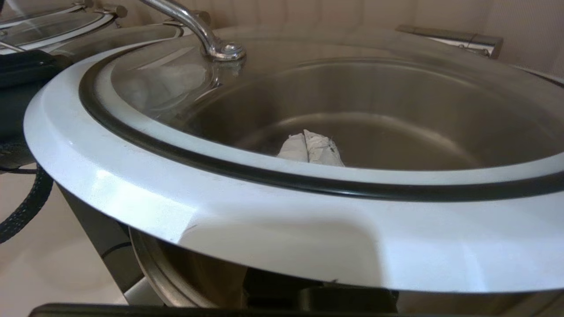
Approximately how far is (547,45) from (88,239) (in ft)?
1.739

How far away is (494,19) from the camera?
0.292m

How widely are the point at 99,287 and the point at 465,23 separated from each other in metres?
0.475

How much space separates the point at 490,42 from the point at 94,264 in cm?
42.6

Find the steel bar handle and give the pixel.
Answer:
[198,28]

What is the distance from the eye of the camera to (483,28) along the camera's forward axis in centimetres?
30.2

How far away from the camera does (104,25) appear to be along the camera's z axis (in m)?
0.703

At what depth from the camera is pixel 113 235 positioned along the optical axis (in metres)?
0.329

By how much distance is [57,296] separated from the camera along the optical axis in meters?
0.277

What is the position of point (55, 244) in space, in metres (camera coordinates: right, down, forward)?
(-0.268, 0.100, 0.330)

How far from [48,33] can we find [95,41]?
0.339 metres

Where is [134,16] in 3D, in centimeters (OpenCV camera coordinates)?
(-43.8, -42.2, 82.6)

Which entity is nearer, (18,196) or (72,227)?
(72,227)

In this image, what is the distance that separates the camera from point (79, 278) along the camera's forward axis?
11.40 inches

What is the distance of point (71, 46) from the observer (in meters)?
0.533

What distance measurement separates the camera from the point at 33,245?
0.334 meters
